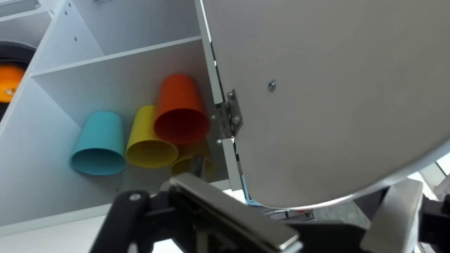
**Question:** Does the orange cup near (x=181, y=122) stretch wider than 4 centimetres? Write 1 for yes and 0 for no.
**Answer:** 1

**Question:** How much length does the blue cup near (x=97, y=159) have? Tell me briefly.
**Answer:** Judging from the image, the blue cup near (x=97, y=159) is about 10.0 centimetres long.

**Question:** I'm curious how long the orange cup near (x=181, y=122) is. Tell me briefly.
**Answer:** The maximum extent of the orange cup near (x=181, y=122) is roughly 10.1 centimetres.

